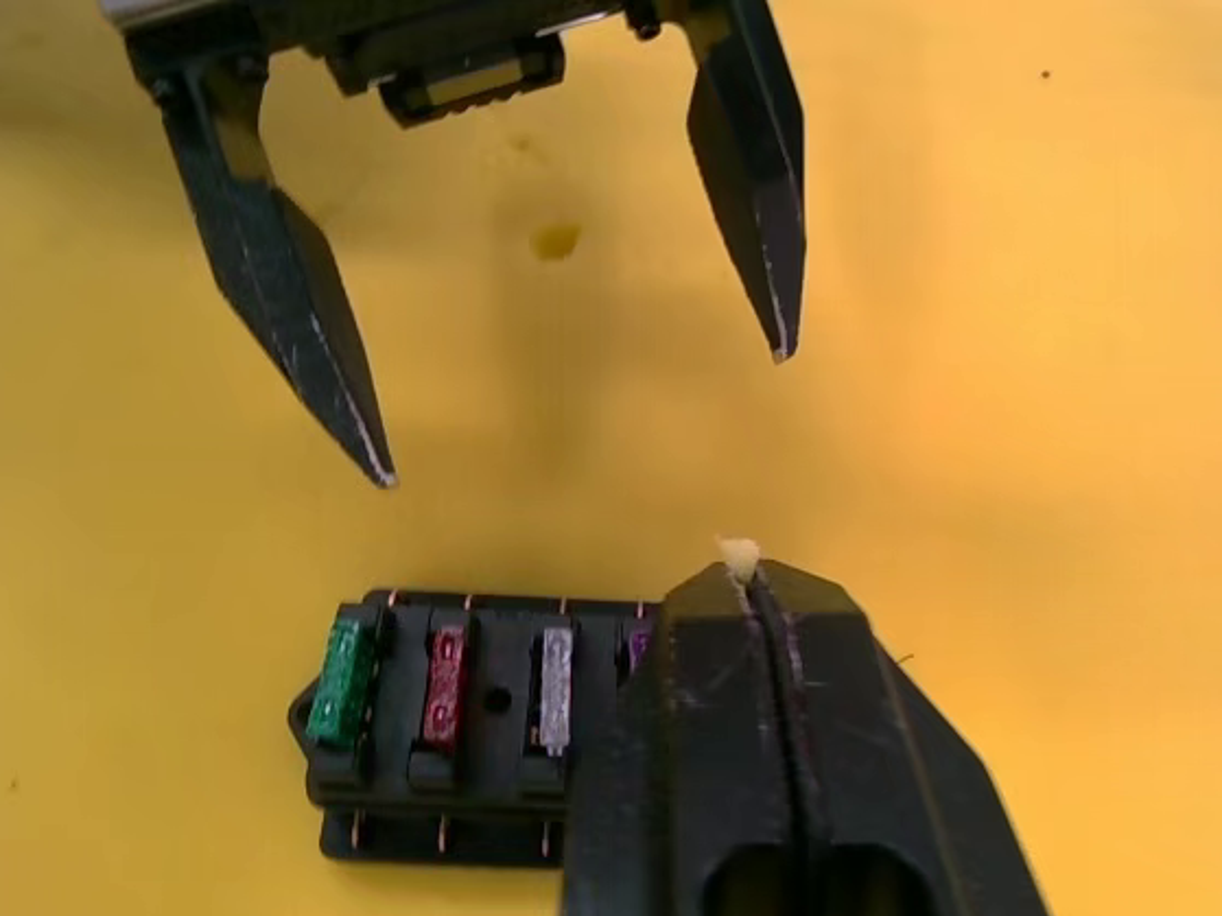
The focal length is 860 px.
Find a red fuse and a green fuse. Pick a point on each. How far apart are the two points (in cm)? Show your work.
Red fuse: at (447, 646), depth ≈ 14.8 cm
Green fuse: at (342, 698), depth ≈ 14.1 cm
Offset in the image plane ≈ 1.7 cm
Depth offset = 14.8 − 14.1 = 0.7 cm
Straight-line distance = √(offset in the image plane² + depth offset²) = √(1.7² + 0.7²) = 1.8 cm
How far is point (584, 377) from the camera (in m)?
0.203
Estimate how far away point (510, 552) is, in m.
0.182
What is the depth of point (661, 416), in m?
0.200
